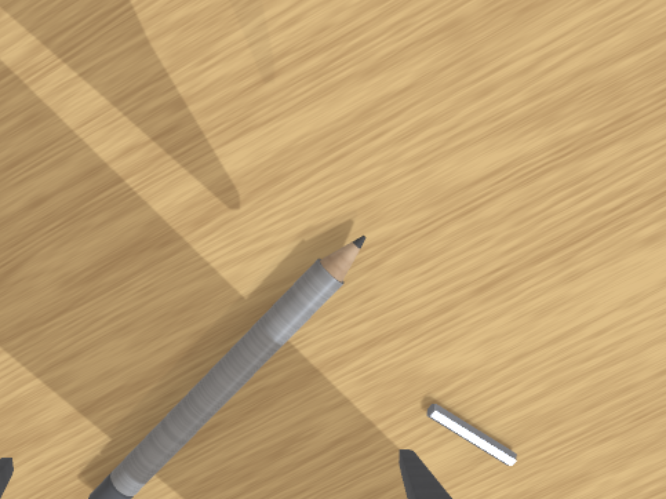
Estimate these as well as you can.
**Question:** Camera distance of the pen at <224, 379>?
a: 11.8 centimeters
b: 22.9 centimeters
**Answer:** b

**Question:** Estimate how far the pen at <224, 379> lies from the point at <24, 276> in the physical scene.
a: 14.7 centimeters
b: 6.8 centimeters
**Answer:** b

**Question:** The point at <433, 79> is how far from the camera?
a: 21.8 centimeters
b: 10.2 centimeters
**Answer:** a

**Question:** How far is the point at <338, 156> from me, looking through this camera?
a: 22.2 centimeters
b: 11.6 centimeters
**Answer:** a

**Question:** I need to know if the point at <83, 466> is closer than 10 centimeters to the camera.
a: No
b: Yes
**Answer:** a

